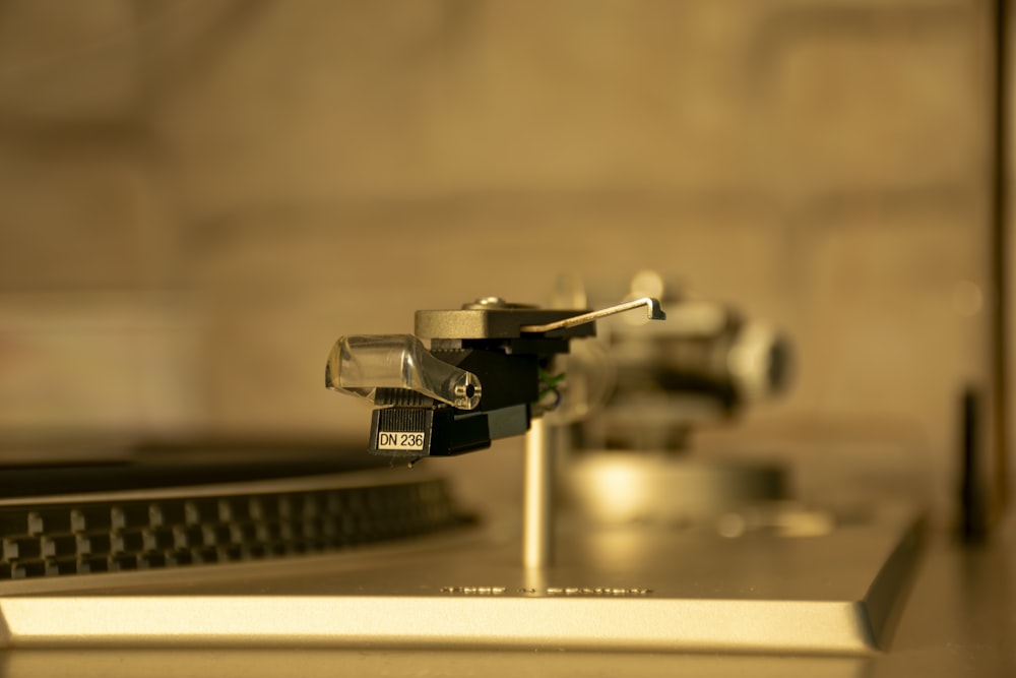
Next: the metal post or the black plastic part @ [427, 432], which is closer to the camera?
the black plastic part

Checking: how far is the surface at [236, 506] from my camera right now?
42.7 centimetres

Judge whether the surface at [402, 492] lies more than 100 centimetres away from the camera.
no

